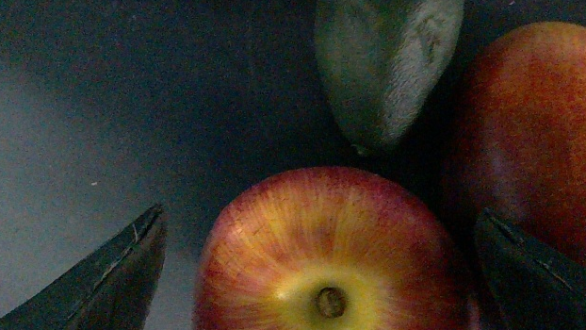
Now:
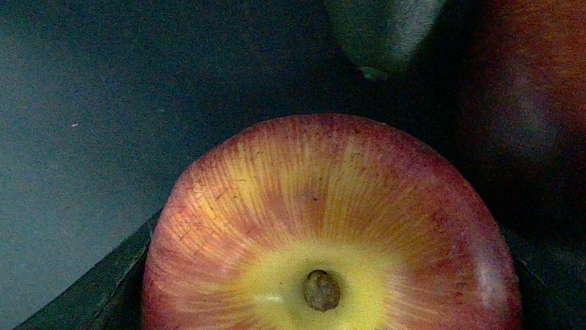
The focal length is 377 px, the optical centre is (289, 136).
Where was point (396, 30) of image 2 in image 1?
[384, 119]
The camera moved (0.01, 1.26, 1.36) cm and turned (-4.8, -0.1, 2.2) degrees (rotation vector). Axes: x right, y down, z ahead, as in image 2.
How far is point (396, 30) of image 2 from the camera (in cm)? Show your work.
In image 1: (384, 119)
Lens distortion: small
Without the rotation = (384, 119) rotated by (4.8, 0.1, -2.2) degrees = (384, 83)
Disparity in y = 83 − 30 = 53 px
Pixels from centre = 83 − 136 = -53 px
Depth = (focal length × move down − pixels from centre × move ahead) / disparity = (377 × 1.26 − (-53) × 1.36) / 53 = (475.02 − (-72.08)) / 53 = 547.1 / 53 = 10.3 cm
